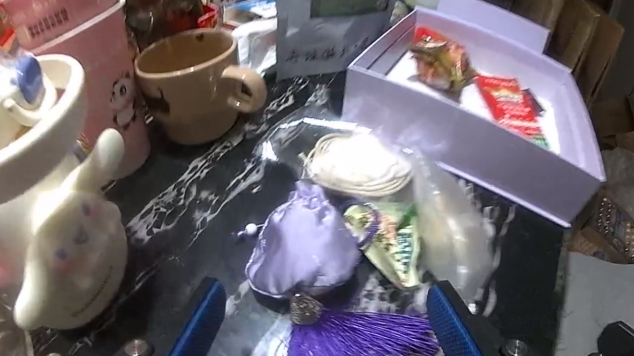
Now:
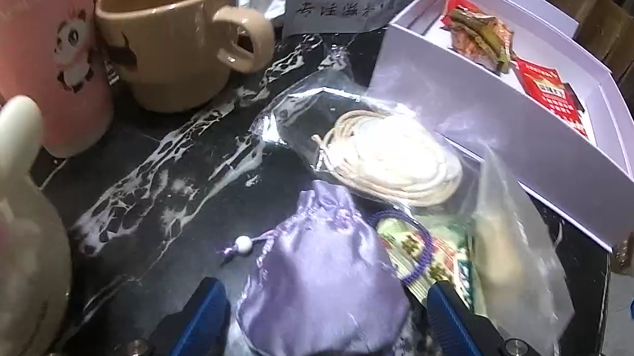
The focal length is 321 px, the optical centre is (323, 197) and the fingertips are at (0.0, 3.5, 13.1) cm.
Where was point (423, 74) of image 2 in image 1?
[379, 102]
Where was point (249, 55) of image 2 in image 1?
[249, 99]
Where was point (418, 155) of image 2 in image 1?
[374, 161]
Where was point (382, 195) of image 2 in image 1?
[347, 190]
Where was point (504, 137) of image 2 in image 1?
[448, 143]
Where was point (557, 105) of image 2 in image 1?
[512, 109]
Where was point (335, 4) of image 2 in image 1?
[316, 51]
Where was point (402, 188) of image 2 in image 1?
[361, 184]
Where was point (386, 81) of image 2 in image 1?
[353, 110]
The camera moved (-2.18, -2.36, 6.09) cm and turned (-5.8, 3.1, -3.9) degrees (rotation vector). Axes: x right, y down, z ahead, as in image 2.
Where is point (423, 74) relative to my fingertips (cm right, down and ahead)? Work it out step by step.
Same point in image 1: (379, 102)
Lens distortion: too large to triangulate
Depth by eye ~ 16.7 cm
Right of the camera ~ 5.7 cm
Down from the camera ~ -7.0 cm
From the fingertips = (right, down, depth) - fingertips = (5.7, -7.0, 16.7) - (0.0, 3.5, 13.1) = (5.7, -10.5, 3.6) cm
Between the fingers? no
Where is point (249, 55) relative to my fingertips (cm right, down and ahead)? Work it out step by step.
Same point in image 1: (249, 99)
Lens distortion: too large to triangulate
Depth by eye ~ 15.2 cm
Right of the camera ~ -3.8 cm
Down from the camera ~ -7.4 cm
From the fingertips = (right, down, depth) - fingertips = (-3.8, -7.4, 15.2) - (0.0, 3.5, 13.1) = (-3.8, -10.9, 2.1) cm
Between the fingers? no
